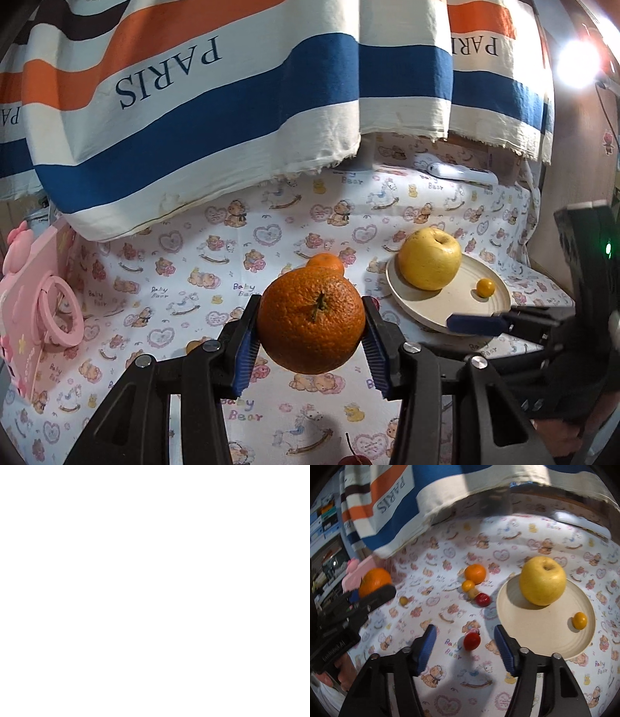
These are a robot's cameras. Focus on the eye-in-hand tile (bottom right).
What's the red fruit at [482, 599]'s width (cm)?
Approx. 2.8 cm.
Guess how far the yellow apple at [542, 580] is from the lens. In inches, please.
Approx. 5.8 in.
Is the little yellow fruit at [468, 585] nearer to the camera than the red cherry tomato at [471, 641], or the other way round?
The red cherry tomato.
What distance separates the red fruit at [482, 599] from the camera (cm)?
Approx. 21.5 cm.
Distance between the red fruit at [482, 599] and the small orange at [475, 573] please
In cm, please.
Approx. 6.8 cm.
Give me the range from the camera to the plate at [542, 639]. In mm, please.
Approx. 142 mm.
